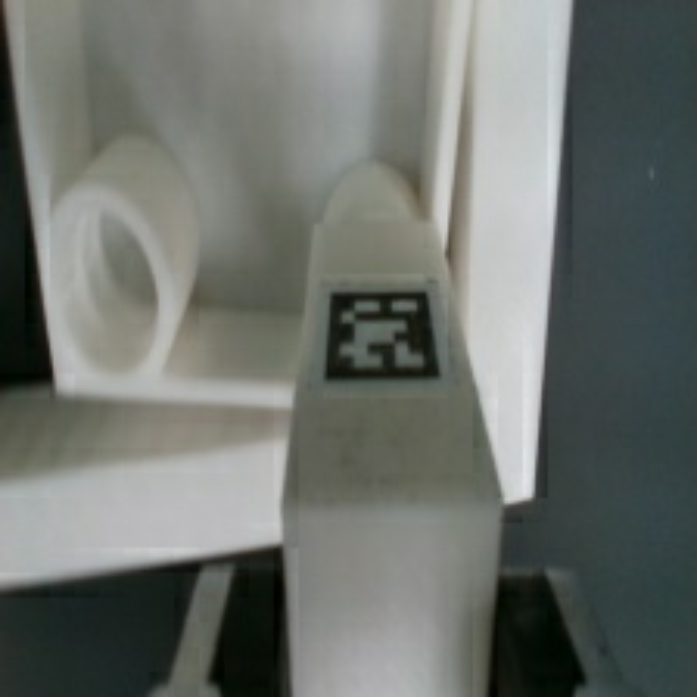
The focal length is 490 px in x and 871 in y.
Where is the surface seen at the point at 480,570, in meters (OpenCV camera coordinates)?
(0.018, 0.018, 0.070)

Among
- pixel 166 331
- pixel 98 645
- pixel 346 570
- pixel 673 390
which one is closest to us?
pixel 346 570

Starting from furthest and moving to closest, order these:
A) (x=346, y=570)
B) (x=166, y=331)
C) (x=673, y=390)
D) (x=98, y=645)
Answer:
(x=98, y=645)
(x=673, y=390)
(x=166, y=331)
(x=346, y=570)

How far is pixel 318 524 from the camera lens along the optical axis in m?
0.067

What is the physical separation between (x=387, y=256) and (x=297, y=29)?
5.5cm

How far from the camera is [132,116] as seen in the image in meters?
0.138

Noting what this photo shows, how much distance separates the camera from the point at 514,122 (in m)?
0.113

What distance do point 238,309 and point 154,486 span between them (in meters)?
0.038

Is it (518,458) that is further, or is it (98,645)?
(98,645)

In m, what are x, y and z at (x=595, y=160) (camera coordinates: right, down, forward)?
(0.071, -0.030, 0.145)

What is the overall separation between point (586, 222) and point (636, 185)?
1.5 centimetres

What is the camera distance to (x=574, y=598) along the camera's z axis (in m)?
0.079

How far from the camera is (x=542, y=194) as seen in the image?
0.116m

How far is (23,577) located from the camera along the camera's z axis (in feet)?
0.465

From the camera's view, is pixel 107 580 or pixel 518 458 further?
pixel 107 580

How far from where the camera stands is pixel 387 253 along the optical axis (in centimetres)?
10.1

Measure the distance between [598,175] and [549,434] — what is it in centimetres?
5.1

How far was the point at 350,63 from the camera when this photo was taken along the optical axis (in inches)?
5.34

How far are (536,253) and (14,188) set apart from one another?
0.480ft

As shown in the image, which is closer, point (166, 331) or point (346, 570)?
point (346, 570)

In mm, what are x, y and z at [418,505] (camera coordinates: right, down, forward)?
(9, 13, 68)

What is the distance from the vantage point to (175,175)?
14.0 cm

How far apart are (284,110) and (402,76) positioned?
0.034m
